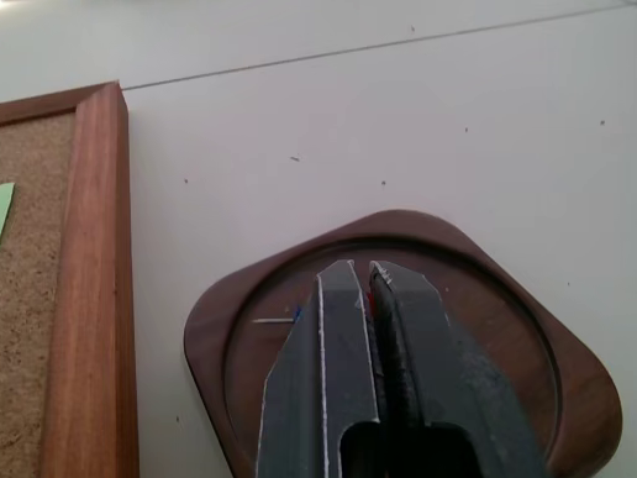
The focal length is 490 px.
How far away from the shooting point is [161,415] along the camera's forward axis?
12.1 centimetres

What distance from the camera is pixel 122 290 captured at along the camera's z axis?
141 millimetres

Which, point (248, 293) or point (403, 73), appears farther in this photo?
point (403, 73)

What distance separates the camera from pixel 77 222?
0.511ft

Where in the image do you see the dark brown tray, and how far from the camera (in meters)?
[568,376], 0.117 meters

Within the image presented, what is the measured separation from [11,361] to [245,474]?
7.2 centimetres

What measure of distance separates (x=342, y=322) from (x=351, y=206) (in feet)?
0.364

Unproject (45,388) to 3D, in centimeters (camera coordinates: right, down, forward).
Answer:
(-7.0, 3.8, 11.8)

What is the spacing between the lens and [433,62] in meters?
0.257

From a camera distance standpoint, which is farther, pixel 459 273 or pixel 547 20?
pixel 547 20

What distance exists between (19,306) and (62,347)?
1.00 inches

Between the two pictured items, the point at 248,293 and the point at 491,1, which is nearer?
the point at 248,293

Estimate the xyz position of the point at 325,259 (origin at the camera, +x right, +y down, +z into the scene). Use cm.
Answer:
(0.2, 0.6, 14.8)

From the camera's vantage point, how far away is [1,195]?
0.171 m

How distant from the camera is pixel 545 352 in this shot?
0.123 meters

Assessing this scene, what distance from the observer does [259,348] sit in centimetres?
12.5

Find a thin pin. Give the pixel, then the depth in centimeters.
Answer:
[274, 320], 13.1 centimeters

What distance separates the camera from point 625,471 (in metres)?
0.113

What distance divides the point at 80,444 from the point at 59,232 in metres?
0.077
